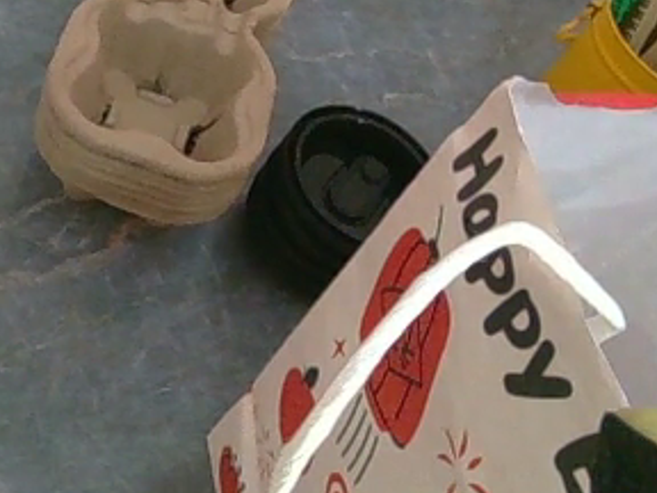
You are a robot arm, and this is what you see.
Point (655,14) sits 55.7 cm from the camera.
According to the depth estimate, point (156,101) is 45.7 cm from the camera.
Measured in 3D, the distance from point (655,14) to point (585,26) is 4.2 cm.
